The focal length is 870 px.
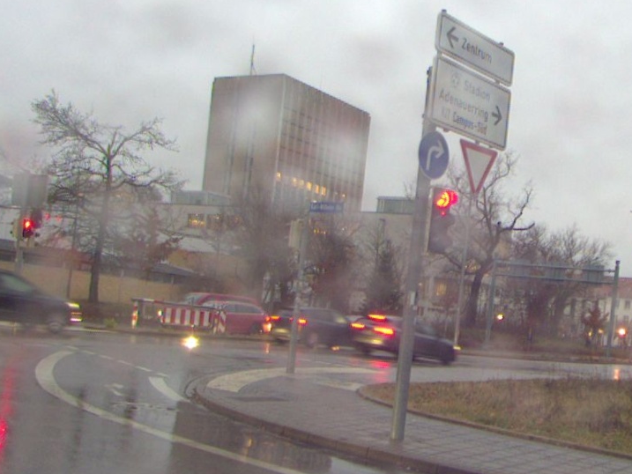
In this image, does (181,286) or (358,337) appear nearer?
(358,337)

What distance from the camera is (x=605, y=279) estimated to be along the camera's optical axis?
66.5m

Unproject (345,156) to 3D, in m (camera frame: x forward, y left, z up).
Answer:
(11.35, -0.42, 0.98)

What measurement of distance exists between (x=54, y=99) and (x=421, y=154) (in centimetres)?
4634

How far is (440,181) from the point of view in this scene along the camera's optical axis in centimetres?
1120

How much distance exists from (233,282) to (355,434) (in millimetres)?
69608

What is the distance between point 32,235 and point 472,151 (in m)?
20.0

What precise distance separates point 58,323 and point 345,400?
41.4ft

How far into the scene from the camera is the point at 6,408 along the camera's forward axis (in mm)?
11006

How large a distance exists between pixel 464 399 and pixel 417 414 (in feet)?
5.80

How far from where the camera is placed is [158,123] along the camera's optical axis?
2262 inches

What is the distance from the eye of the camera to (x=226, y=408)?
1270 centimetres

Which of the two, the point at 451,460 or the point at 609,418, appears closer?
the point at 451,460

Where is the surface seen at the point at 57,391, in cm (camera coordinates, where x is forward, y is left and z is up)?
(1288, 364, -215)

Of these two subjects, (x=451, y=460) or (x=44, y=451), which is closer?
(x=44, y=451)

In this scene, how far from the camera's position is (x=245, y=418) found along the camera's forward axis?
39.6 ft

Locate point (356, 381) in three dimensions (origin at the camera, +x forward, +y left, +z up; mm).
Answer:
(17753, -851, -2868)

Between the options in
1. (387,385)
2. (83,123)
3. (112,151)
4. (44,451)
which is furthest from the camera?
(112,151)

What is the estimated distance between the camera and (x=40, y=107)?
54.5 m

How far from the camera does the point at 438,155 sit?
36.7 feet

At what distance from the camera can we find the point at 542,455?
34.5ft

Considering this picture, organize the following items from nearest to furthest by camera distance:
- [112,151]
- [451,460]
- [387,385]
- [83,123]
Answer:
[451,460], [387,385], [83,123], [112,151]

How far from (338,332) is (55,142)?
29928 millimetres
